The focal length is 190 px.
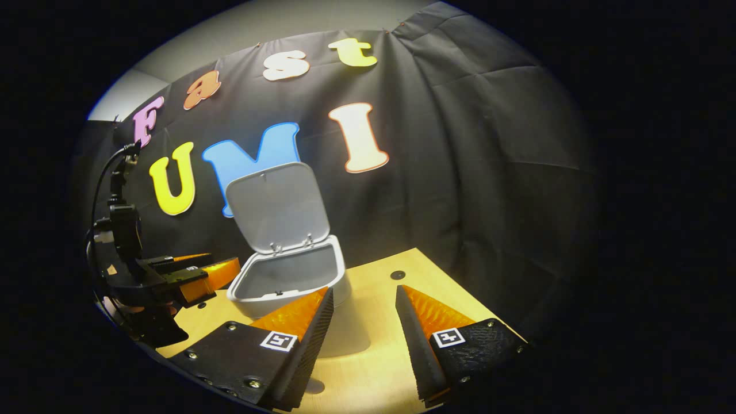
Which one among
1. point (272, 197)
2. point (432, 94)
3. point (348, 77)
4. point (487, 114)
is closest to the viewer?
point (272, 197)

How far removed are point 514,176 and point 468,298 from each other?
1.648ft

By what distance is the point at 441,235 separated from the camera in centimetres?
79.9

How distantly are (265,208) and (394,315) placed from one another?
45.5 cm

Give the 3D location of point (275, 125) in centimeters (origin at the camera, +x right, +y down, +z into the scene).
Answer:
(-31.8, -34.6, 52.9)

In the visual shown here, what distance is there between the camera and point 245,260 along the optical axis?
1.935 ft

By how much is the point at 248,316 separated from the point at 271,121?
25.81 inches

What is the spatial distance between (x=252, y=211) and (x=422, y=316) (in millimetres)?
369

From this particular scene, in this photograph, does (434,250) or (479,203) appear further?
(434,250)

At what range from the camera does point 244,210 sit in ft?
1.067

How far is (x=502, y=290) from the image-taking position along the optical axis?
60.3 centimetres

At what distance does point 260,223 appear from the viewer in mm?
349

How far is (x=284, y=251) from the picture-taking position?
382 millimetres

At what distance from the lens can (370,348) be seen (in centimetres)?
33.0

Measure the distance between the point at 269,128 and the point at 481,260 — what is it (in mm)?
1056

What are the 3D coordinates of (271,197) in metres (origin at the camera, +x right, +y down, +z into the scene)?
(-0.189, -0.033, 0.336)

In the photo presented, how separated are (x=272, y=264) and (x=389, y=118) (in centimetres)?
70.6

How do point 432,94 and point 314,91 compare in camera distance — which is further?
point 432,94

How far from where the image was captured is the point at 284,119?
53.6 cm

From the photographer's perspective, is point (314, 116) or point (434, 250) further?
point (434, 250)

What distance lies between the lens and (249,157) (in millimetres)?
523

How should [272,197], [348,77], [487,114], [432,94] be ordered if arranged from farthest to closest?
[432,94] > [348,77] > [487,114] > [272,197]

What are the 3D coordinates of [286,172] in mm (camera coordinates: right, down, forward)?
(-151, -87, 324)
